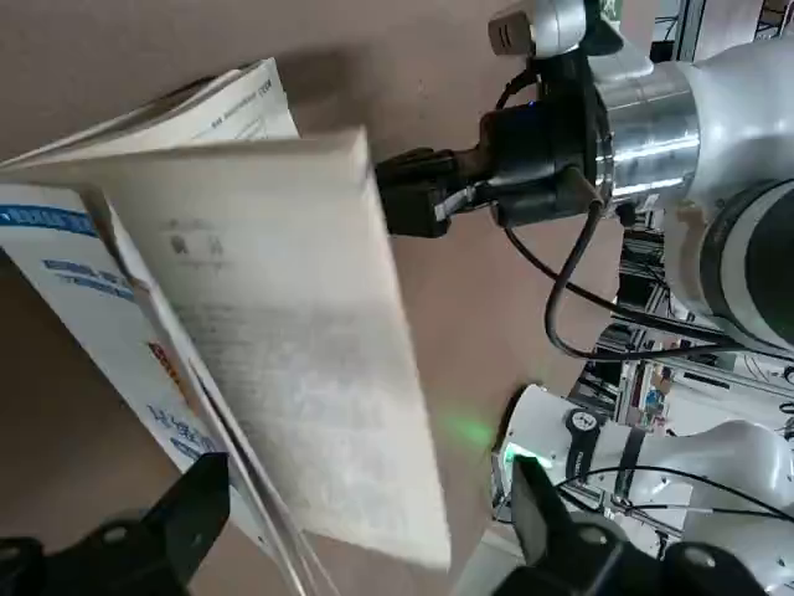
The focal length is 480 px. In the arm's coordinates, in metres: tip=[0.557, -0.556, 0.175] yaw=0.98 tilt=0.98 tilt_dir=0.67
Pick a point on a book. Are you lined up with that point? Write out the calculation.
Book: pixel (205, 245)
Where the gripper would land, going straight down: (373, 460)
Error right in the picture ~ -0.025 m
Error up in the picture ~ 0.073 m
Picture right, in the arm's axes = (cos(yaw), sin(yaw)) = (cos(0.98), sin(0.98)) = (0.557, 0.830)
Picture up, in the arm's axes = (-sin(yaw), cos(yaw)) = (-0.830, 0.557)
Move = error right * picture right + error up * picture up = -0.025 * (0.557, 0.830) + 0.073 * (-0.830, 0.557) = (-0.075, 0.020) m
New position = tip + move = (0.557, -0.556) + (-0.075, 0.020) = (0.482, -0.536) m
Length of the move = sqrt((-0.075)**2 + 0.020**2) = 0.078 m
Lined up (within 0.02 m)? 0.078 >= 0.02, so no
